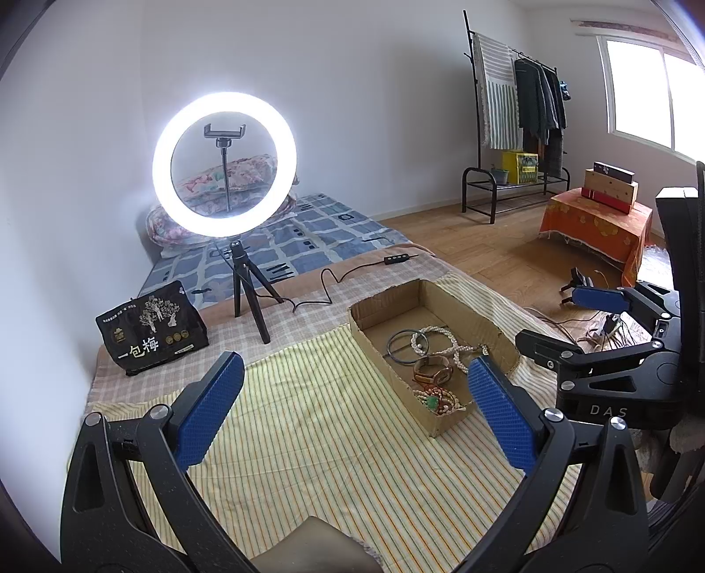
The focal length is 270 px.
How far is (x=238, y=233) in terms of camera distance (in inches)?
18.29

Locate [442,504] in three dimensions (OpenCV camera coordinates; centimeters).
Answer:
(10.2, 25.9, 21.9)

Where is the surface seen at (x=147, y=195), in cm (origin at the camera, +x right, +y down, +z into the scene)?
(-108.2, -43.4, 107.5)

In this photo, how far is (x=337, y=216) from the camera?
4.029ft

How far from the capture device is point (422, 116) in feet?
5.807

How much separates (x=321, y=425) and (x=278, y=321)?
27.1cm

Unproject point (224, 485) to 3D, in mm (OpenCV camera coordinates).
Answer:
(-172, 275, 251)

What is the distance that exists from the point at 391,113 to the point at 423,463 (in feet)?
6.550

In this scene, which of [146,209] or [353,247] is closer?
[353,247]

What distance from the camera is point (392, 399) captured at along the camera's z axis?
1.197ft

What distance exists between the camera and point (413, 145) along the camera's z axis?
6.098ft

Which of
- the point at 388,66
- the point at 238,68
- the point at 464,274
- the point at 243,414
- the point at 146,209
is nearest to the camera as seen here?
the point at 243,414

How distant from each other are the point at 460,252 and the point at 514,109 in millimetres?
1406

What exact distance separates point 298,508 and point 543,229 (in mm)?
1850

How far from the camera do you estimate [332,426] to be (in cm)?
33.6

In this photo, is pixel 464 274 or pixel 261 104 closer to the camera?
pixel 261 104

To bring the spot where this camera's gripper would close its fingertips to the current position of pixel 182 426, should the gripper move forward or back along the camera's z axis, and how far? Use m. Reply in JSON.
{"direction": "back", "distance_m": 0.071}

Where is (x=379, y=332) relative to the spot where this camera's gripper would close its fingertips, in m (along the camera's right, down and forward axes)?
(0.047, 0.063, 0.357)

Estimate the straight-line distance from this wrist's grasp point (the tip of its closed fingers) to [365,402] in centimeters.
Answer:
27.7

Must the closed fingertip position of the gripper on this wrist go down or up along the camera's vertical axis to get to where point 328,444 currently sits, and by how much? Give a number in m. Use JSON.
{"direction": "down", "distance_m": 0.186}

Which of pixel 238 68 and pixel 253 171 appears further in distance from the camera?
pixel 238 68

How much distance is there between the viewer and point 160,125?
110.9 centimetres

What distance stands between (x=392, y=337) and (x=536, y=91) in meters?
2.336

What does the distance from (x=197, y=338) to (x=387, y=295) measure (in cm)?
39.9

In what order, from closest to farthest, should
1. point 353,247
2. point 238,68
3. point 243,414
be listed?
point 243,414 < point 353,247 < point 238,68

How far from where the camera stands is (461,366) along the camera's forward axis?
37.7 centimetres

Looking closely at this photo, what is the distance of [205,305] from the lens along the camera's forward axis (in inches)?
25.96
